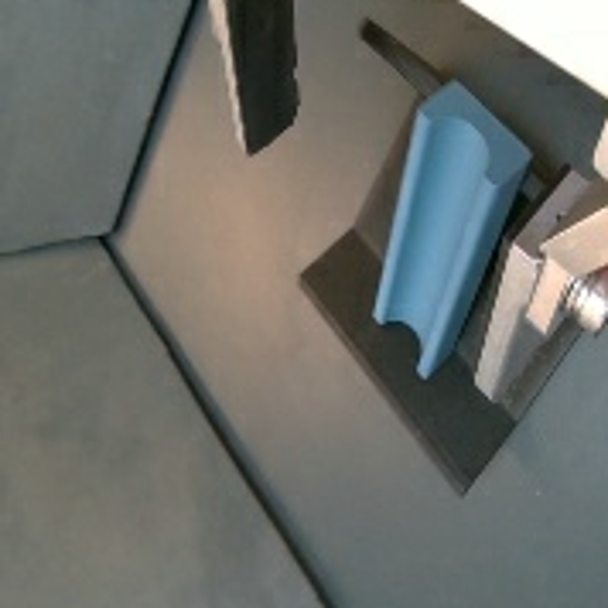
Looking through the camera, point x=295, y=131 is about 33.0 centimetres away.
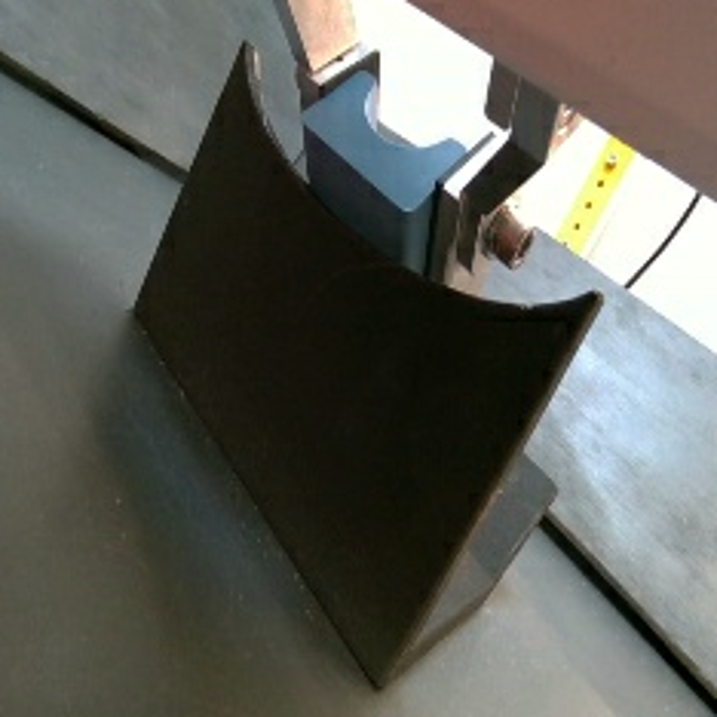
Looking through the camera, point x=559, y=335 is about 9.0 centimetres away.
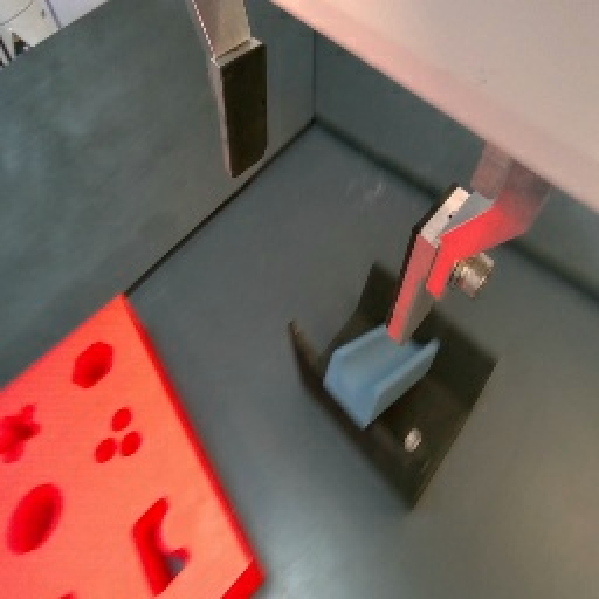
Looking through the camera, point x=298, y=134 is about 49.9 centimetres away.
